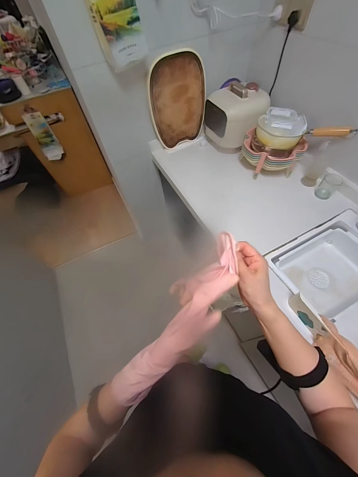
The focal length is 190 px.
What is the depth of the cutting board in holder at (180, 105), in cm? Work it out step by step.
Edge pixels: (172, 51), (179, 145)
Real span: about 44.9 cm
Span in pixels = sqrt((179 - 172)^2 + (145 - 51)^2) = 94 px
Depth = focal length * real span / span in pixels = 190 * 44.9 / 94 = 90.8 cm
